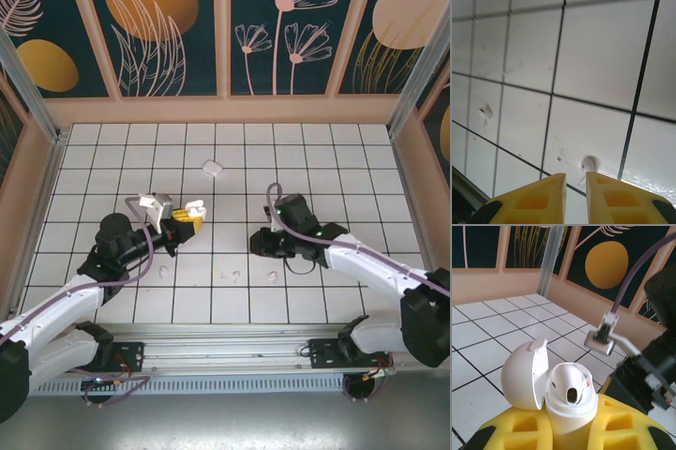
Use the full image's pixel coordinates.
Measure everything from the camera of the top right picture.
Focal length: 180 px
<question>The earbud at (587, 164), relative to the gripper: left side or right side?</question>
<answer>right</answer>
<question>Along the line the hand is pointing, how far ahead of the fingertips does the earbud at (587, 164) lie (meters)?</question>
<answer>0.084</answer>
